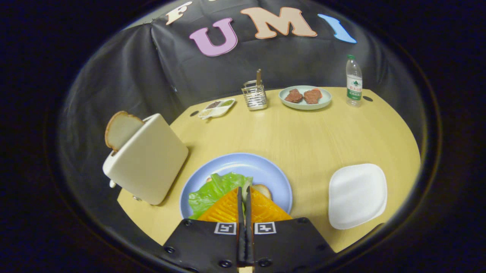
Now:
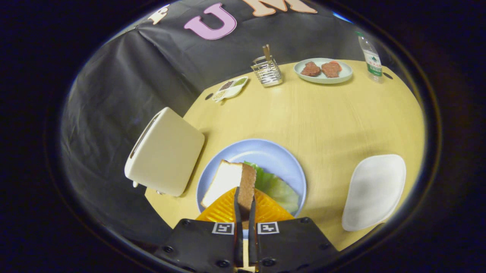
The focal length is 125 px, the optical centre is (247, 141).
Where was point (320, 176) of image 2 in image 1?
[301, 185]
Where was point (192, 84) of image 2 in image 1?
[179, 99]
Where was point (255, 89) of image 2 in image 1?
[240, 111]
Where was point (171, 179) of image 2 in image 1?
[152, 185]
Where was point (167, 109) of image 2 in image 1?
[158, 115]
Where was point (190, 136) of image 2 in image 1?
[176, 146]
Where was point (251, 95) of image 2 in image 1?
[236, 117]
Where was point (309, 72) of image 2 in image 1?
[292, 98]
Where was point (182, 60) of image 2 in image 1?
[176, 72]
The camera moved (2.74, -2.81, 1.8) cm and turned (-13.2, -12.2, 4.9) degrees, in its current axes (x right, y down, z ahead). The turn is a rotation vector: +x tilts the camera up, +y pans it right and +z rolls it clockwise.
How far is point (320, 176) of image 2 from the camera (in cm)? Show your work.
Match in image 1: (301, 185)
Lens distortion: too large to triangulate
Depth by eye ≈ 17.4 cm
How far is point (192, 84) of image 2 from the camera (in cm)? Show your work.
Match in image 1: (179, 99)
Lens distortion: too large to triangulate
Depth by eye ≈ 76.2 cm
